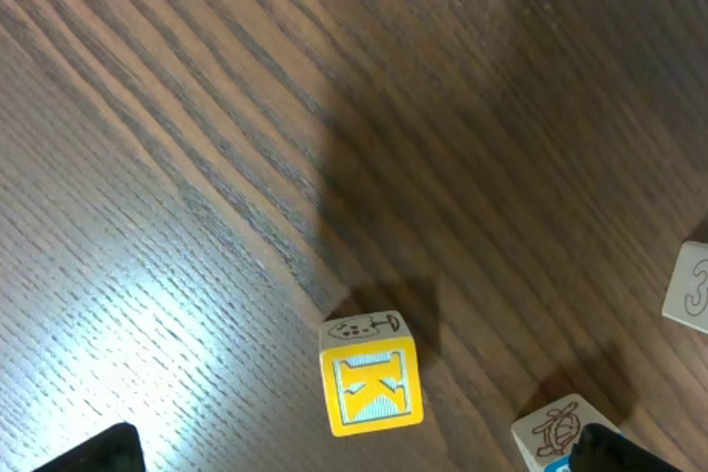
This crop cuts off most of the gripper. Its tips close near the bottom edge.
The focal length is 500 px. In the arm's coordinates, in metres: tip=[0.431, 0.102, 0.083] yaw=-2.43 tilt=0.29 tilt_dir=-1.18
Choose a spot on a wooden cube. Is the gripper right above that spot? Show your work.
Wooden cube: pixel (369, 360)
Going straight down, the gripper lands at: (332, 352)
Error right in the picture ≈ 0.012 m
Error up in the picture ≈ -0.003 m
Picture right, in the arm's axes = (cos(yaw), sin(yaw)) = (cos(-2.43), sin(-2.43)) = (-0.757, -0.653)
Picture up, in the arm's axes = (-sin(yaw), cos(yaw)) = (0.653, -0.757)
Move = error right * picture right + error up * picture up = 0.012 * (-0.757, -0.653) + (-0.003) * (0.653, -0.757) = (-0.011, -0.006) m
Target = tip + move = (0.431, 0.102) + (-0.011, -0.006) = (0.420, 0.096) m
Distance to move = sqrt((-0.011)^2 + (-0.006)^2) = 0.013 m
Lined up (within 0.02 m)? 0.013 < 0.02, so yes
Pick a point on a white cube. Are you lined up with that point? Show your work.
White cube: pixel (545, 431)
Going straight down, the gripper lands at: (332, 352)
Error right in the picture ≈ 0.080 m
Error up in the picture ≈ -0.037 m
Picture right, in the arm's axes = (cos(yaw), sin(yaw)) = (cos(-2.43), sin(-2.43)) = (-0.757, -0.653)
Picture up, in the arm's axes = (-sin(yaw), cos(yaw)) = (0.653, -0.757)
Move = error right * picture right + error up * picture up = 0.080 * (-0.757, -0.653) + (-0.037) * (0.653, -0.757) = (-0.085, -0.024) m
Target = tip + move = (0.431, 0.102) + (-0.085, -0.024) = (0.346, 0.078) m
Distance to move = sqrt((-0.085)^2 + (-0.024)^2) = 0.088 m
Lined up (within 0.02 m)? 0.088 >= 0.02, so no
